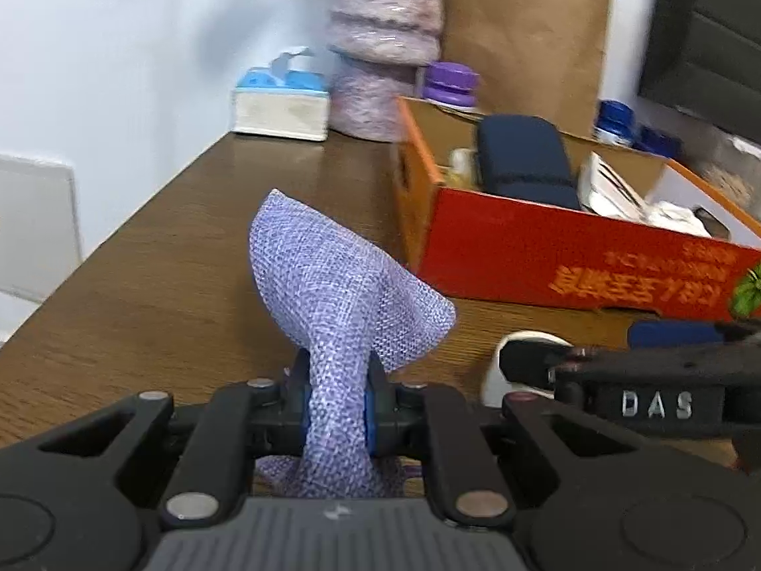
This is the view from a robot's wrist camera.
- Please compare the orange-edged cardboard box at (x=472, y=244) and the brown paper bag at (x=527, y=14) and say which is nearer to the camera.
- The orange-edged cardboard box
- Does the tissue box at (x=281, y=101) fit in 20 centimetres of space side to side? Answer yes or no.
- Yes
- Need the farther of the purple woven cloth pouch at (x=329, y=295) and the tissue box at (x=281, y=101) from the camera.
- The tissue box
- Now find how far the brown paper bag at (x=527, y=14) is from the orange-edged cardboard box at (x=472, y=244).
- 37.5 centimetres
